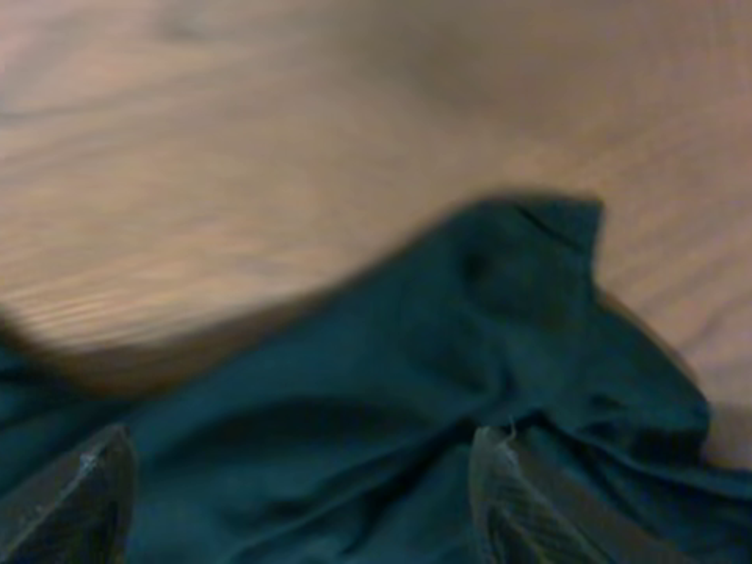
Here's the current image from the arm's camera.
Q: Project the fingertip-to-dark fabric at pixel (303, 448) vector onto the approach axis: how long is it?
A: approx. 13.8 centimeters
